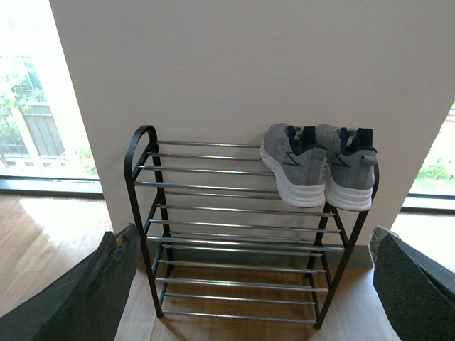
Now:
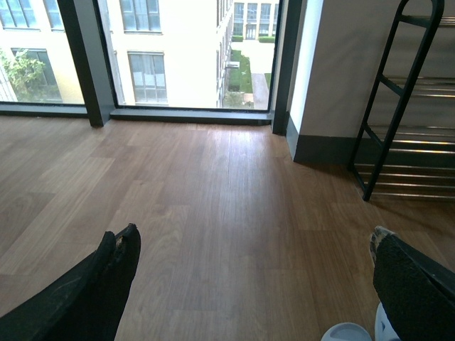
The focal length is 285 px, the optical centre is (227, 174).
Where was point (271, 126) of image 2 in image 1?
hidden
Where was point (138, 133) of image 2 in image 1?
hidden
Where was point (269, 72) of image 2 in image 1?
hidden
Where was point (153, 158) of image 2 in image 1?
hidden
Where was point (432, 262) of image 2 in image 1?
on the gripper
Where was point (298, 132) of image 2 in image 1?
hidden
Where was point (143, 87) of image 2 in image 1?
hidden
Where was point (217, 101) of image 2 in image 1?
hidden
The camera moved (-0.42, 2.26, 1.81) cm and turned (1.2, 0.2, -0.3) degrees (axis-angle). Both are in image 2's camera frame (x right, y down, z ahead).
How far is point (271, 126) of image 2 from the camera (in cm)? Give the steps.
Same point in image 1: hidden, so can't triangulate
Depth by eye ~ 139.6 cm
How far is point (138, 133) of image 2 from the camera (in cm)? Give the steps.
Same point in image 1: hidden, so can't triangulate
Depth by eye ~ 129.0 cm
